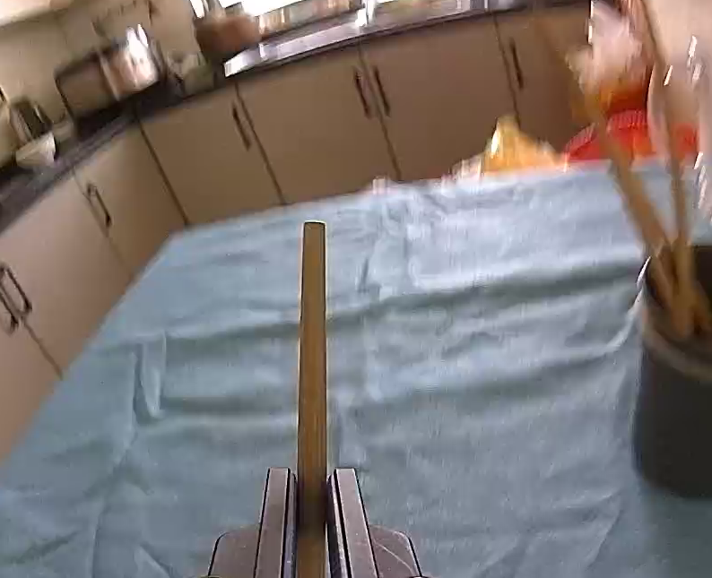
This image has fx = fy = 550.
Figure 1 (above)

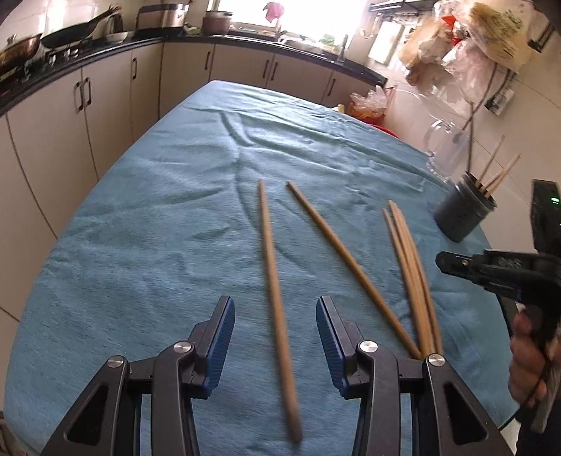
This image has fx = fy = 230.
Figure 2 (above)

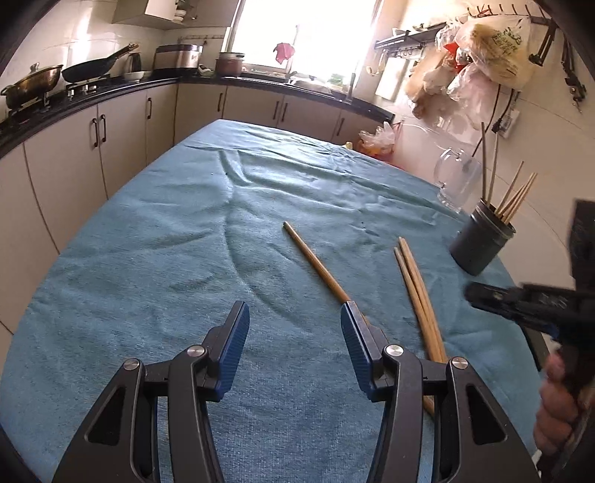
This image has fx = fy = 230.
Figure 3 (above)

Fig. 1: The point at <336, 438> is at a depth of 1 ft.
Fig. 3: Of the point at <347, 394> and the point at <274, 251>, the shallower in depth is the point at <347, 394>.
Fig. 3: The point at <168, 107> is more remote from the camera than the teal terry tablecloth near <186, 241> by 3 ft.
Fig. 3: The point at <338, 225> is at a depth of 1 ft.
